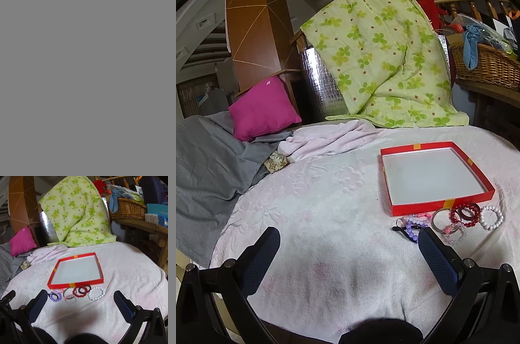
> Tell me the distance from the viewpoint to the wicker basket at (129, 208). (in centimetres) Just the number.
53.7
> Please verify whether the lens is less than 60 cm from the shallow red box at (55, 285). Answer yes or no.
yes
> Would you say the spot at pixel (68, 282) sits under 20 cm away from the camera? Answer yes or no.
no
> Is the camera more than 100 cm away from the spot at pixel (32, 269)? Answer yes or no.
no
